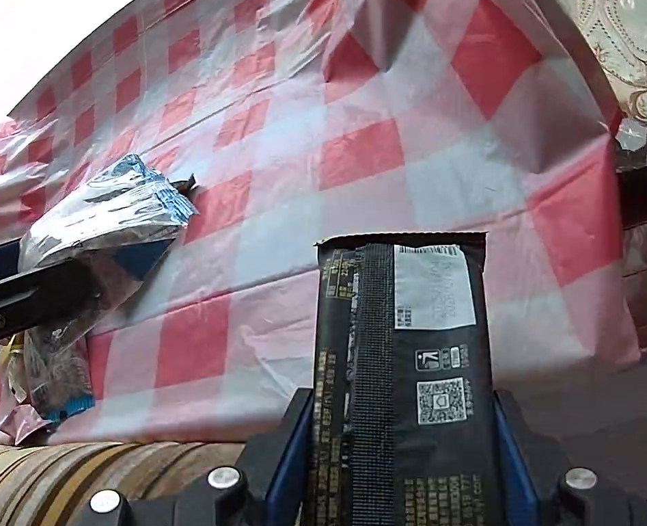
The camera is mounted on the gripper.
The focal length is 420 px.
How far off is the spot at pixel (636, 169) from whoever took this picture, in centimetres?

The depth is 75.3 centimetres.

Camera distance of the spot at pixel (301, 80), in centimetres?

37.6 centimetres or so.

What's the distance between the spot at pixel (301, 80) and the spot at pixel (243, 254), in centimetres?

Best guess: 20.5 centimetres.

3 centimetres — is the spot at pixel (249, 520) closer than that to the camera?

No.

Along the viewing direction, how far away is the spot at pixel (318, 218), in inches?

9.8 inches from the camera.

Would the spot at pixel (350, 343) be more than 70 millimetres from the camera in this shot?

Yes.

